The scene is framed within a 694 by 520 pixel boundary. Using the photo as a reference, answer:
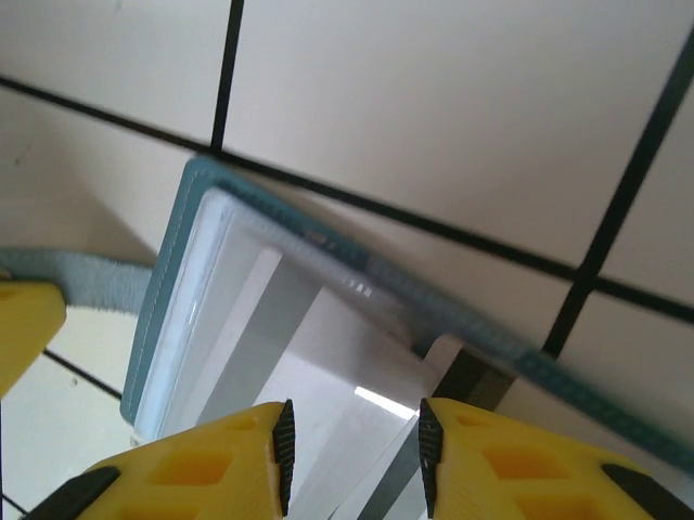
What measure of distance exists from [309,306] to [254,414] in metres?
0.03

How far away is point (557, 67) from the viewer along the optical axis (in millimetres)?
85

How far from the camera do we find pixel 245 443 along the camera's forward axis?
0.232 ft

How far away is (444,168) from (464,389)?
5.1 cm

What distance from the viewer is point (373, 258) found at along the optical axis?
10.7 centimetres

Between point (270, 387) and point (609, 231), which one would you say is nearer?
point (609, 231)

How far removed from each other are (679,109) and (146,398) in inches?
6.49

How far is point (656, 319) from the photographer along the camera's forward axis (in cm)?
8.8

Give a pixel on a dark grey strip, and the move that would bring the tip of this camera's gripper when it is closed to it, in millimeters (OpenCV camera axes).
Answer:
[399,482], offset (11, 21, 16)

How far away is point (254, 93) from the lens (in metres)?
0.11

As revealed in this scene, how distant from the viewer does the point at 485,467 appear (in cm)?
6.3

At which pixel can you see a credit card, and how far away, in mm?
[336,379], 108 mm

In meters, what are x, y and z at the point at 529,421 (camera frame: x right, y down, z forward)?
(0.042, 0.036, 0.098)

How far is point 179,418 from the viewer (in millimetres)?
143

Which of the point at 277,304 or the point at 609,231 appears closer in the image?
the point at 609,231

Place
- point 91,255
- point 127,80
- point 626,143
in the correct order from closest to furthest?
point 626,143, point 127,80, point 91,255

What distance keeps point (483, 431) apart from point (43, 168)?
16.4cm

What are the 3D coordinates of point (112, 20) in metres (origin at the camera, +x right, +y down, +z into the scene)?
(-0.069, -0.072, 0.124)

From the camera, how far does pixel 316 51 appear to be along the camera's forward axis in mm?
103
